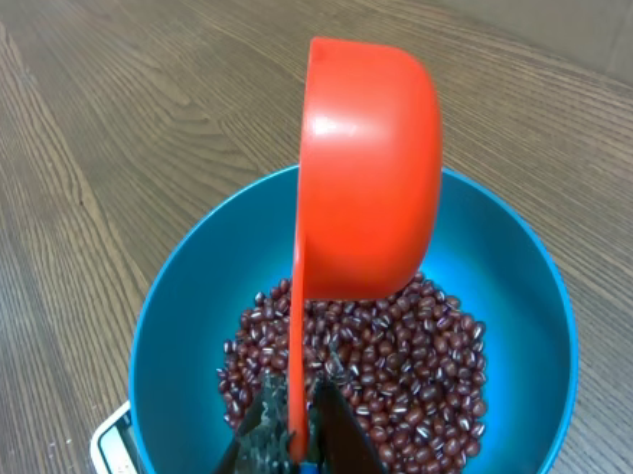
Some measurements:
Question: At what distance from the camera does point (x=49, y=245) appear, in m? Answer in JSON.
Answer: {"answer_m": 0.383}

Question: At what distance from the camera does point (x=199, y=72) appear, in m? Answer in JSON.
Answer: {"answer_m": 0.482}

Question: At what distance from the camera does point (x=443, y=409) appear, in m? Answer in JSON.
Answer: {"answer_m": 0.199}

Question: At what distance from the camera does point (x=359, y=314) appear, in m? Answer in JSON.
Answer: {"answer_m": 0.232}

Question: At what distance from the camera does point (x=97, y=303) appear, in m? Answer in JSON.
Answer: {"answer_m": 0.338}

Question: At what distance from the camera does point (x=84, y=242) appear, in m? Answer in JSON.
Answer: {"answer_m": 0.376}

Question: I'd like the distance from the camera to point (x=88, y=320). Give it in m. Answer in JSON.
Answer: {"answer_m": 0.331}

